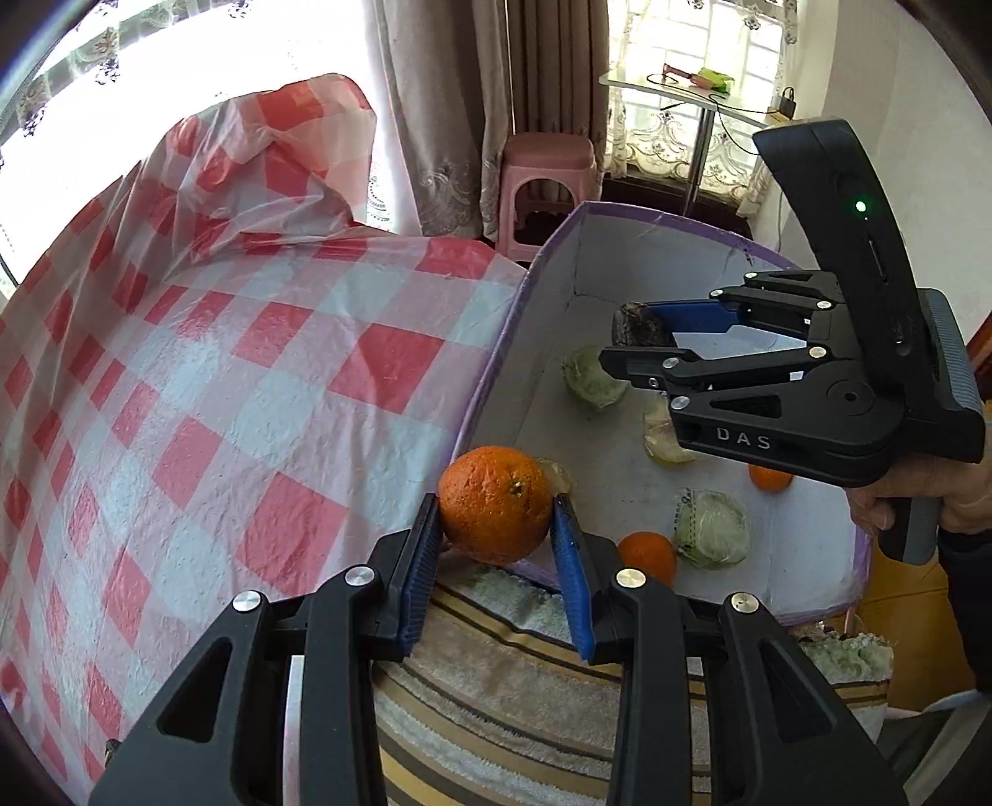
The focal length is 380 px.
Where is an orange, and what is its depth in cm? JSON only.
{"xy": [494, 493], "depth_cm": 10.7}
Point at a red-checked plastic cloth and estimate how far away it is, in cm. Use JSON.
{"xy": [239, 379], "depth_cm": 22.3}
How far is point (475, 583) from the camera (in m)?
0.182
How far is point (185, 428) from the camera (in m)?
0.204
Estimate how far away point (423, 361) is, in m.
0.219
